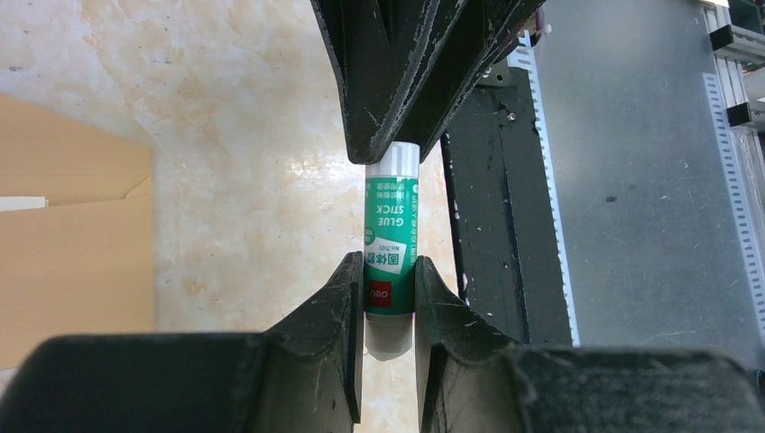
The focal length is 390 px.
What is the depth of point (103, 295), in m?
0.23
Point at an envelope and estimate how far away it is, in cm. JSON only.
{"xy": [75, 244], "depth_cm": 23.3}
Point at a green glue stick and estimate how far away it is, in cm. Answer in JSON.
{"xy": [391, 188], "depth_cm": 13.3}
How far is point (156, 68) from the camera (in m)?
0.27
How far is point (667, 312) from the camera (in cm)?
45.0
